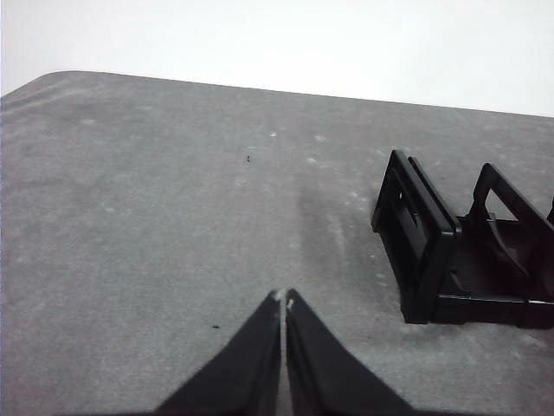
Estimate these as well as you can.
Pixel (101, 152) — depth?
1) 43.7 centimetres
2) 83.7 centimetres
1)
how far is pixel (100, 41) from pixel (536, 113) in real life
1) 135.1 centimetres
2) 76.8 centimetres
2)
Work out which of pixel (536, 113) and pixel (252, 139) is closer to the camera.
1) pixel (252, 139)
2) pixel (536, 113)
1)
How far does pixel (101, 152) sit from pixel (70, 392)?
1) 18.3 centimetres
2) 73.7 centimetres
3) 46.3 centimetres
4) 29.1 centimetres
4)
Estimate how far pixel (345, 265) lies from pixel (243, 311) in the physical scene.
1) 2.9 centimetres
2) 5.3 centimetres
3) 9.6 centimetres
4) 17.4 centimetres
3)
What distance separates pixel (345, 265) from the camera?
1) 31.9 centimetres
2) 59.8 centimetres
1)
